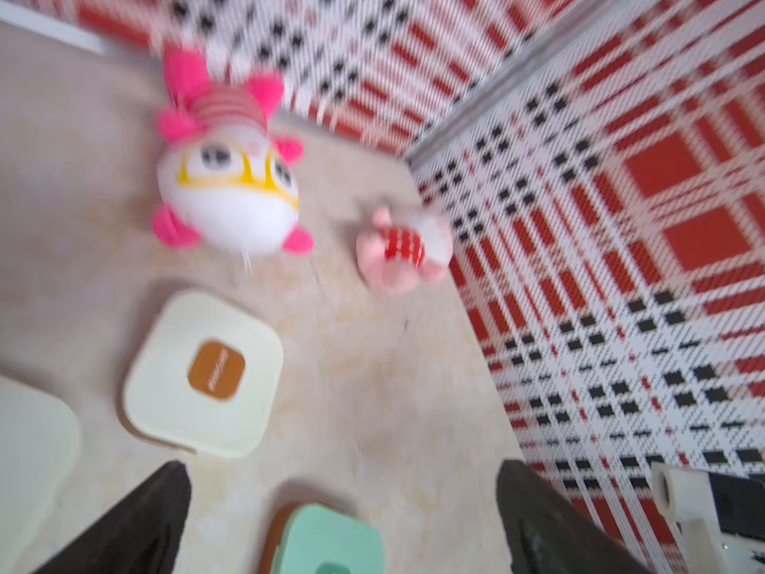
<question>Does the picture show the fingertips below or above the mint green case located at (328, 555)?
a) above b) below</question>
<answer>a) above</answer>
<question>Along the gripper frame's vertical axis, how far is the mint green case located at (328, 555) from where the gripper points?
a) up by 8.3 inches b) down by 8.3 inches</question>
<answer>b) down by 8.3 inches</answer>
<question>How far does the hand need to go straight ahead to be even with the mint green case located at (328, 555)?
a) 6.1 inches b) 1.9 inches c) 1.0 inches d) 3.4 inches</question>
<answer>d) 3.4 inches</answer>
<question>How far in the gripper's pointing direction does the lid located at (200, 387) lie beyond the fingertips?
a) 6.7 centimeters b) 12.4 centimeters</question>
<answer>b) 12.4 centimeters</answer>
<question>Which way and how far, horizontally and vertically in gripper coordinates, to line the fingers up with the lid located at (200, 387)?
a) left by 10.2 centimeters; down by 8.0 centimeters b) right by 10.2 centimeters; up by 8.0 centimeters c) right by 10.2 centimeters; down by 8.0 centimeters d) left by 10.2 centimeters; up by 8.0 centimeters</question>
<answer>a) left by 10.2 centimeters; down by 8.0 centimeters</answer>
